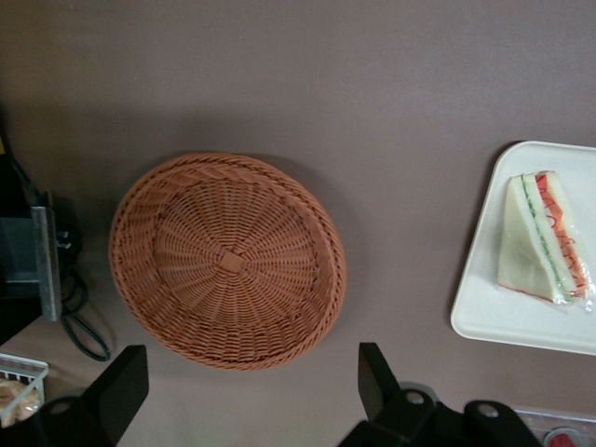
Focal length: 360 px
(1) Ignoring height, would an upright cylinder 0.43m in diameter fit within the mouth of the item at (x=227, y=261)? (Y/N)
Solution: N.
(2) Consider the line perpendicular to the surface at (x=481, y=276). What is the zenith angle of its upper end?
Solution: ~1°.
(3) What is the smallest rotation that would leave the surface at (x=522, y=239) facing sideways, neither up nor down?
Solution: ~35°.
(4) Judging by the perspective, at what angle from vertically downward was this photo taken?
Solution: ~21°.
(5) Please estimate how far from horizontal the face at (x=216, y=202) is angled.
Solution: ~2°.
